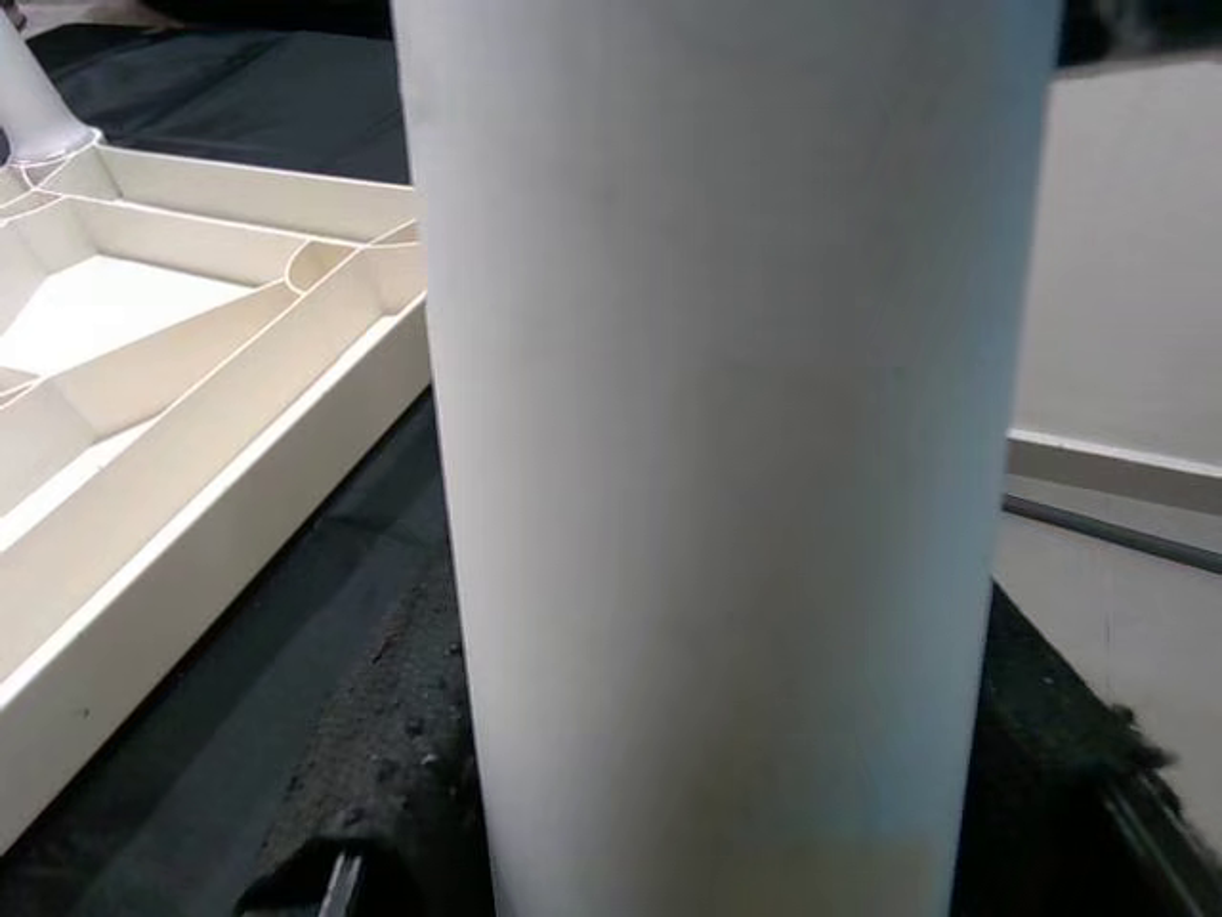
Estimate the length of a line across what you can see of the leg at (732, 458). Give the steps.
True span ≈ 4.3 cm
Opposite edges: (442, 458), (1003, 458)
Apparent span = 1003 - 442 = 561 px
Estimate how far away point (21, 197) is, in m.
0.392
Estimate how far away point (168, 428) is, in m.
0.237
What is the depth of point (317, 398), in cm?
24.1
